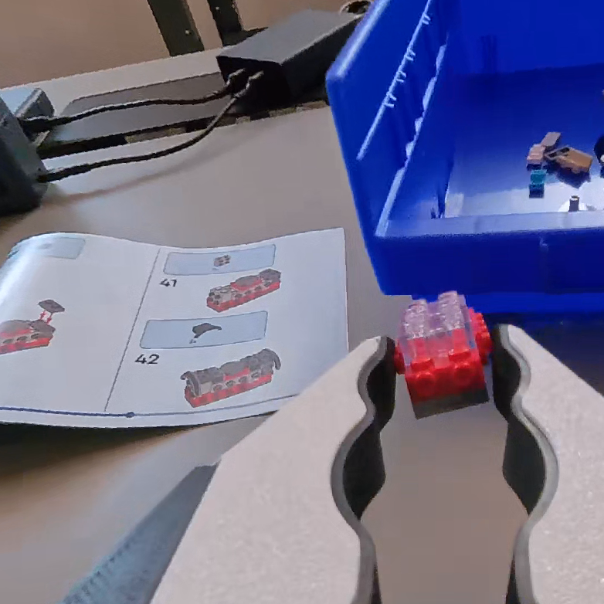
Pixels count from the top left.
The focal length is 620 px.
**Question:** is the open instruction booklet at pixel column 62, row 338 behind point column 385, row 230 depth-wise
**Answer:** Yes

**Question:** How far from the camera would you say point column 270, row 231 is in mm?
**Answer:** About 322 millimeters

**Question:** Where along the depth axis is point column 564, row 409, counting from the camera in mm?
**Answer:** About 97 millimeters

